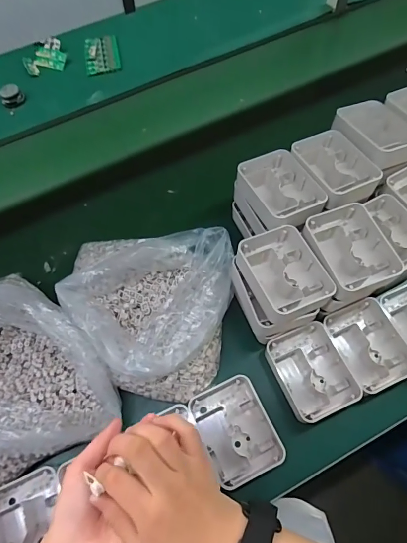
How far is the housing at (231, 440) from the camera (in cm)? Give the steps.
Edges: (212, 387), (258, 476)
Actual span ≈ 14.7 cm
Span in the image = √((258 - 212)² + (476 - 387)²) = 100 px
Focal length ≈ 370 px
Depth = focal length · actual span / span in the image = 370 · 14.7 / 100 = 54.4 cm
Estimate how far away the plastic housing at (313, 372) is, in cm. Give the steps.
Edges: (291, 330), (333, 413)
Actual span ≈ 14.3 cm
Span in the image = √((333 - 291)² + (413 - 330)²) = 93 px
Depth = focal length · actual span / span in the image = 370 · 14.3 / 93 = 56.9 cm
